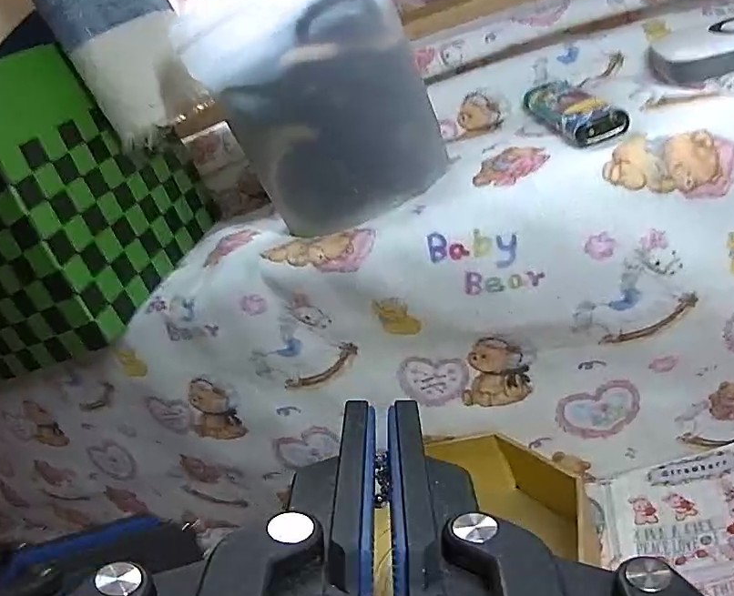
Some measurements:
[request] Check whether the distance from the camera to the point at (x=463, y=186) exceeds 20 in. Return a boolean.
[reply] False
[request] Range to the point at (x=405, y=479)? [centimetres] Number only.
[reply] 9.6
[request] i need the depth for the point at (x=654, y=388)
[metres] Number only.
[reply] 0.207
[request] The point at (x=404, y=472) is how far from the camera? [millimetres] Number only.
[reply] 98
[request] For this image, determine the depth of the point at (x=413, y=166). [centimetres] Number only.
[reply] 21.1
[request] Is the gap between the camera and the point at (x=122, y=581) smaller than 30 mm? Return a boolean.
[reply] False
